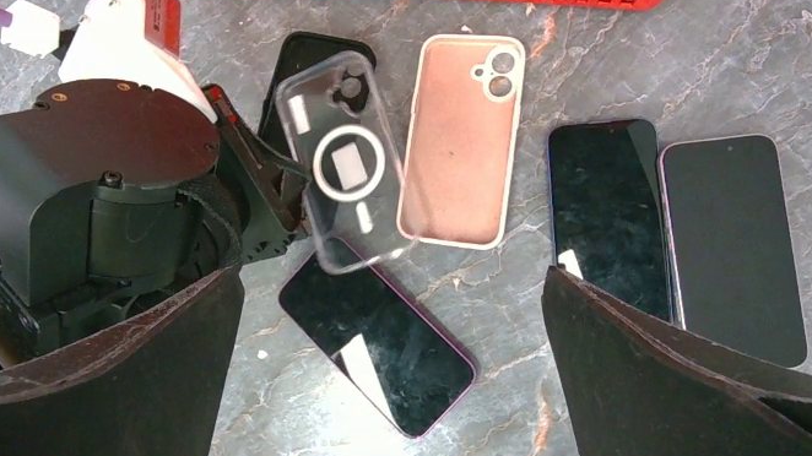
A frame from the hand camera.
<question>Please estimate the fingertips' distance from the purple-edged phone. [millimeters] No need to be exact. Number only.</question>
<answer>235</answer>
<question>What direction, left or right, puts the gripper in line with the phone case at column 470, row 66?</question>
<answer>right</answer>
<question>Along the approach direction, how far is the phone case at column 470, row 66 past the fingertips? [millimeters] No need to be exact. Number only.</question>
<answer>249</answer>
